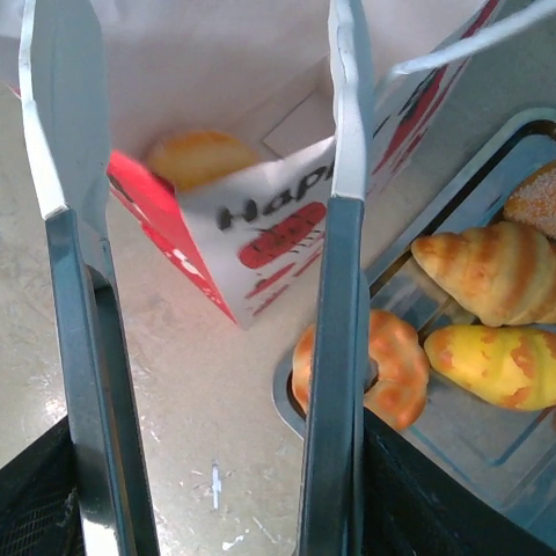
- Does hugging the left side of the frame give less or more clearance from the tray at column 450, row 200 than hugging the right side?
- More.
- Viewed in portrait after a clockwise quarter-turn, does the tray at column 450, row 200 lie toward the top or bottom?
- Bottom.
